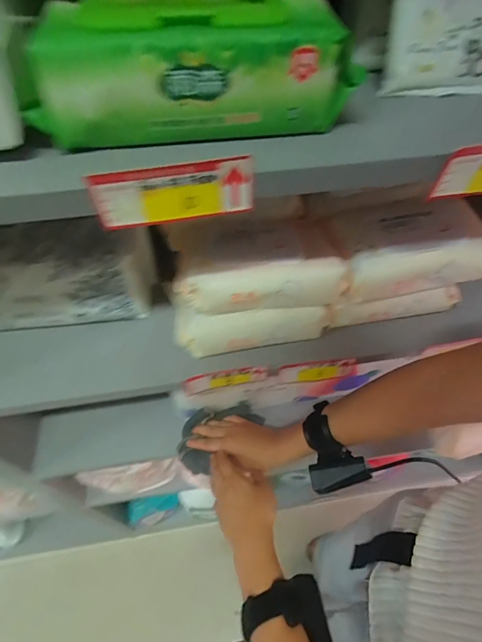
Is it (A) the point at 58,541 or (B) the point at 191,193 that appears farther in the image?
(A) the point at 58,541

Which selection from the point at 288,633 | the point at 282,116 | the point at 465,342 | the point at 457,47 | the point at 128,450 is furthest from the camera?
the point at 128,450

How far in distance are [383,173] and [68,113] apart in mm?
184

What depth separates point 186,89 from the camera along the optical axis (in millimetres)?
197

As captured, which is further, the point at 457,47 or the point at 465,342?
the point at 465,342

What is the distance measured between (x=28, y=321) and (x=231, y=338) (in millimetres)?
235

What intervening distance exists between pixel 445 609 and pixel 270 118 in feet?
1.16

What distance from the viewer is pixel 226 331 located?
1.243 feet

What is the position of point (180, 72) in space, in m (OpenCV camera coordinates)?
(-0.031, -0.129, 0.191)

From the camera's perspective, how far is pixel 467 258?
0.37 metres

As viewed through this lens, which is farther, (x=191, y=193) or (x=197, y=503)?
(x=197, y=503)

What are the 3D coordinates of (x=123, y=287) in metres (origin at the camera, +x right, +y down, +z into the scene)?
(-0.127, -0.036, 0.391)

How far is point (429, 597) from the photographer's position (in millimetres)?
276

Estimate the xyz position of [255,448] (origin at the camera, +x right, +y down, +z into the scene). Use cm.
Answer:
(2.0, 18.0, 50.7)

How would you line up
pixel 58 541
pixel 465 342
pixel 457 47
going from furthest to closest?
pixel 58 541, pixel 465 342, pixel 457 47

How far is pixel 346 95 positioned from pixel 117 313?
12.42 inches

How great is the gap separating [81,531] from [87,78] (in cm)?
135.7

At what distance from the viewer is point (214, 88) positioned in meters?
0.20

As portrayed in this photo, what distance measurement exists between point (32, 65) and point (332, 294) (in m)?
0.29

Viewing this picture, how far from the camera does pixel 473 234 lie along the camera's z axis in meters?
0.38

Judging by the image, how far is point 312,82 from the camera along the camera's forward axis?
0.20m

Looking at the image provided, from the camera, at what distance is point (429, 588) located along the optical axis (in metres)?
0.28

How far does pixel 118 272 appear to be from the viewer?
1.224ft
